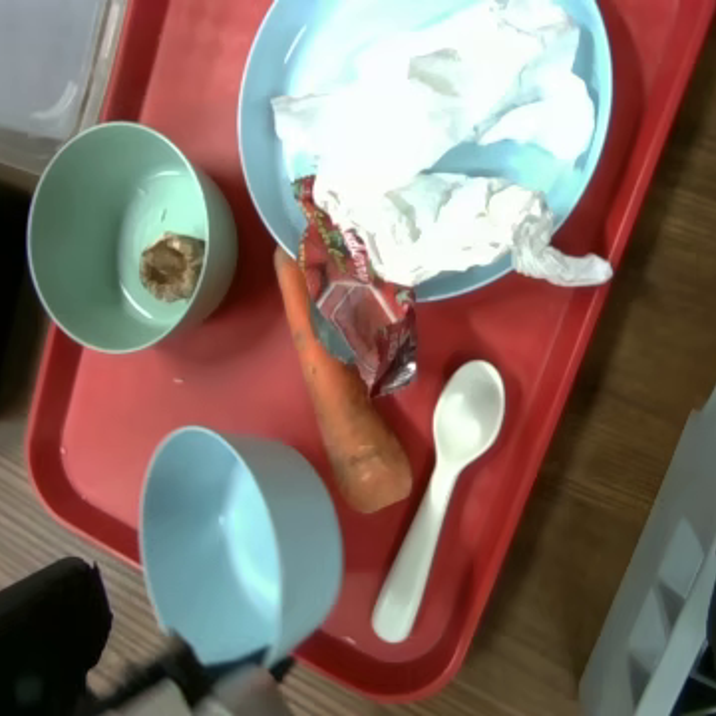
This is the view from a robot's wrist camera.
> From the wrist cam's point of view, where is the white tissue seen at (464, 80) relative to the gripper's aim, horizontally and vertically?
2.5 cm right and 6.4 cm up
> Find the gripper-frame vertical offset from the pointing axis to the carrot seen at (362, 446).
9.5 cm down
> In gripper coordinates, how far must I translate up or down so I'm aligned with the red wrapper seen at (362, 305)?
3.4 cm down
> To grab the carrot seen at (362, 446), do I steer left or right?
left
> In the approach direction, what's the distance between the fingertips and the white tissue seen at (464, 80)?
about 23.0 cm
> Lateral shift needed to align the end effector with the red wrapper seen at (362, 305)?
2.1 cm left
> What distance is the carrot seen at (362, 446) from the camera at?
about 30.8 cm
